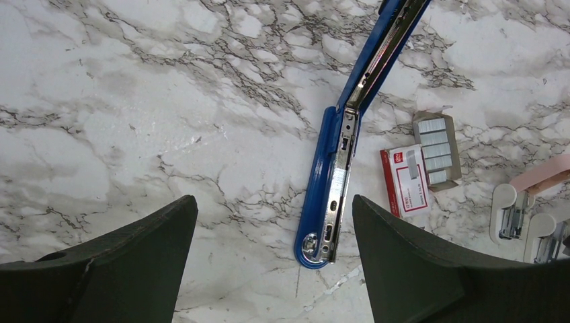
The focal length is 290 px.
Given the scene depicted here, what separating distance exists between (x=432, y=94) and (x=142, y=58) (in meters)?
0.289

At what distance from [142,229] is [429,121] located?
292 millimetres

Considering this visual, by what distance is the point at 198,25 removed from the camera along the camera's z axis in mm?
262

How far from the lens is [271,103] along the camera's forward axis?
27.3cm

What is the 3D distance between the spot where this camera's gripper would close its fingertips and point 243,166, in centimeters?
12.1

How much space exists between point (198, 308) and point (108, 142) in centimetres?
16.0

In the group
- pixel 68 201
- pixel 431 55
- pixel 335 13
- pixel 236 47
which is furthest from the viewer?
pixel 431 55

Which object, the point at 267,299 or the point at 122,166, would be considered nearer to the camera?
the point at 122,166

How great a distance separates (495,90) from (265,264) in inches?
12.59

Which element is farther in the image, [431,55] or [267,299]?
[431,55]

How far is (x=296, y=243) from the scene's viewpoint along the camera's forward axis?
0.267 metres

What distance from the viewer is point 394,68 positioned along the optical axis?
0.997 feet

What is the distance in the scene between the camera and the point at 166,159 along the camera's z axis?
25.0cm

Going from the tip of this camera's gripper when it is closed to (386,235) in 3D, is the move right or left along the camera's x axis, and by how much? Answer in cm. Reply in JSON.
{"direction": "right", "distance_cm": 4.1}

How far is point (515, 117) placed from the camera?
1.104 feet

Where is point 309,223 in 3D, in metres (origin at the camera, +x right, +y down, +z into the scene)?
(0.020, 0.053, 0.264)

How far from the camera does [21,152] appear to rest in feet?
0.744

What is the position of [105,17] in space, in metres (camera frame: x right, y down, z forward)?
(-0.155, -0.125, 0.245)

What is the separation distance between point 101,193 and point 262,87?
16.5 centimetres

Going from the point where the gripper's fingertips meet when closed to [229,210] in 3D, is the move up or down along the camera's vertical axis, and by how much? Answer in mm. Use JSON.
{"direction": "down", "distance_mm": 22}

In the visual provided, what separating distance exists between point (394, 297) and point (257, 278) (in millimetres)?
189

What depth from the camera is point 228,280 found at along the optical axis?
256mm

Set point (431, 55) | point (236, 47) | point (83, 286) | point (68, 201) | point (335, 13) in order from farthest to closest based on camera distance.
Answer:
point (431, 55), point (335, 13), point (236, 47), point (68, 201), point (83, 286)

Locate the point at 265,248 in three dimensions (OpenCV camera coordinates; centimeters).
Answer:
(-2.0, 7.6, 26.5)

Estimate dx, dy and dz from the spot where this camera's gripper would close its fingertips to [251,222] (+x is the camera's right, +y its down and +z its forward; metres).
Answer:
(-0.026, 0.033, 0.114)

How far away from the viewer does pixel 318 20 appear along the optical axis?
28.8cm

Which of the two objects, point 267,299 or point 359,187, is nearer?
point 267,299
